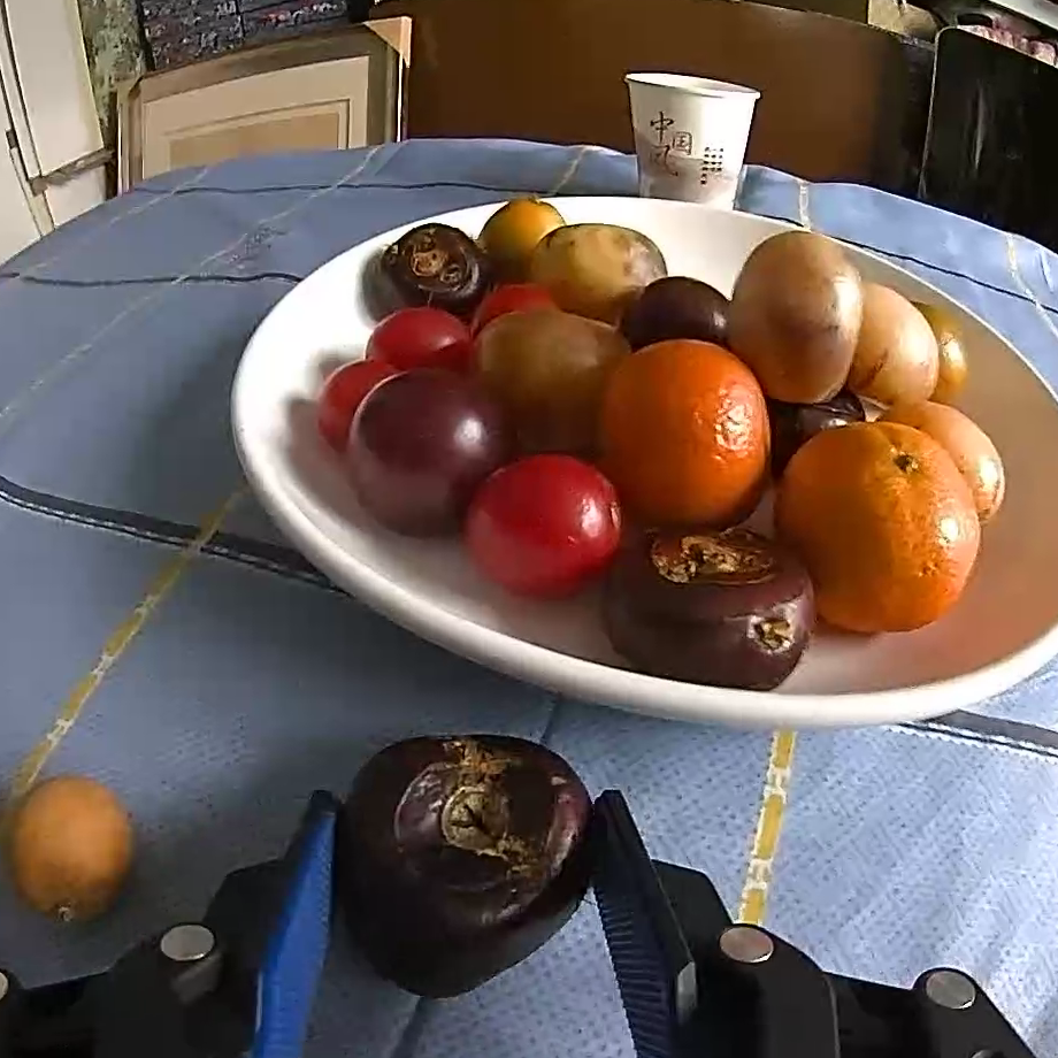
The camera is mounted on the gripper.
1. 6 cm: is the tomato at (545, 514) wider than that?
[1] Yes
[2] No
[2]
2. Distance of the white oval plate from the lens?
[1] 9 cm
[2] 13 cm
[2]
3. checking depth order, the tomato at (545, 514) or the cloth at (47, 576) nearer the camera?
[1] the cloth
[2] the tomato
[2]
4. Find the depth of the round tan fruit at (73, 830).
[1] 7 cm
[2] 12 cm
[2]
